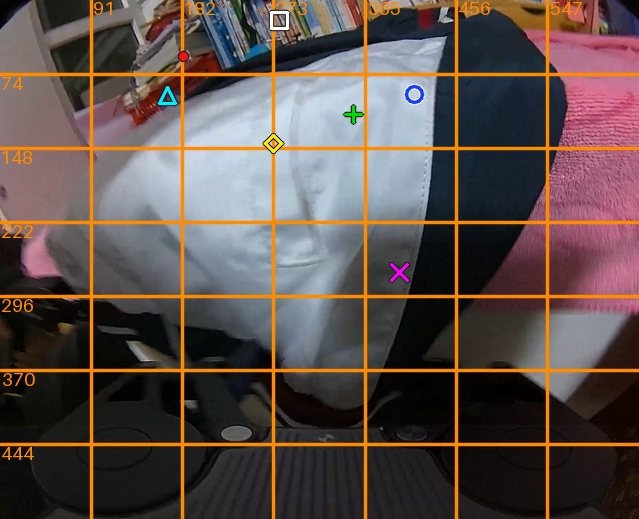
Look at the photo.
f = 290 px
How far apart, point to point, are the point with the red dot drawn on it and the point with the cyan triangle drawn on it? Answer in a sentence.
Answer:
That's roughly 18.4 centimeters.
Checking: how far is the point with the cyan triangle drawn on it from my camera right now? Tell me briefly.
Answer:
Roughly 62.3 centimeters from the viewpoint.
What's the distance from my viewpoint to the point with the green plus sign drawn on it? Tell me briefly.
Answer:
Somewhere near 7.9 centimeters.
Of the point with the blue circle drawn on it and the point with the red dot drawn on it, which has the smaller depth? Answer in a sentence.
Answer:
The nearer one is the point with the blue circle drawn on it.
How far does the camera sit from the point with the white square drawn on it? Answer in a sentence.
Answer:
The depth is 48.6 centimeters.
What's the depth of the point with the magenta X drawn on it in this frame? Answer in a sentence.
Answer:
I'd estimate 8.9 centimeters.
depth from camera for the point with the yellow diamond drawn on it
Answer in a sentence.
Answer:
That's 8.8 centimeters.
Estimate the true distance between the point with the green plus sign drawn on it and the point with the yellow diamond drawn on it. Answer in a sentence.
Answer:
That's roughly 2.7 centimeters.
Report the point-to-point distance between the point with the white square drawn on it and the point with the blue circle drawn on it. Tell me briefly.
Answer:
roughly 67.8 centimeters
